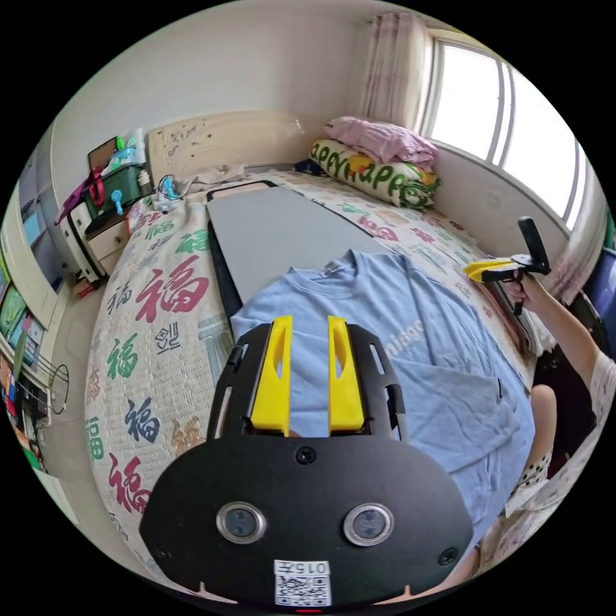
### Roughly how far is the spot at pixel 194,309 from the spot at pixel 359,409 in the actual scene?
47.1 centimeters

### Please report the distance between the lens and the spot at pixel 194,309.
40.9 centimeters

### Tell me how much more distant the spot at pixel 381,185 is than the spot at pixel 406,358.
73.8 centimeters

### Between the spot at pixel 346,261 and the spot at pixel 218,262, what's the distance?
40.3 centimeters

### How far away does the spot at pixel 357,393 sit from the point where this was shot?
7.2 centimeters

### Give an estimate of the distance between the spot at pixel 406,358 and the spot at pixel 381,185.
133.2 centimeters

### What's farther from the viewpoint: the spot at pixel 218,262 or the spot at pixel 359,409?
The spot at pixel 218,262

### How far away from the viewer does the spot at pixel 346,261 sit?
52.9 centimeters

